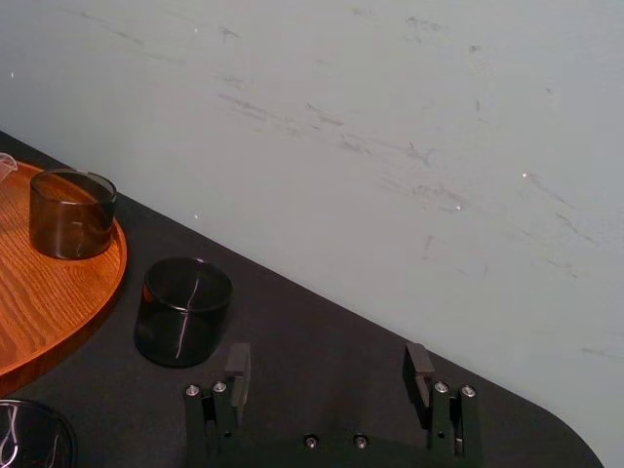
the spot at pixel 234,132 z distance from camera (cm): 41.7
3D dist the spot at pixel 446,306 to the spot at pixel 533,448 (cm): 14.6
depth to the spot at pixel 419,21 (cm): 32.8
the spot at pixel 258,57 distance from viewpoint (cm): 38.2
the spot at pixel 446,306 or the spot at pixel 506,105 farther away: spot at pixel 446,306
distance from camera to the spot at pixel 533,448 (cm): 34.5
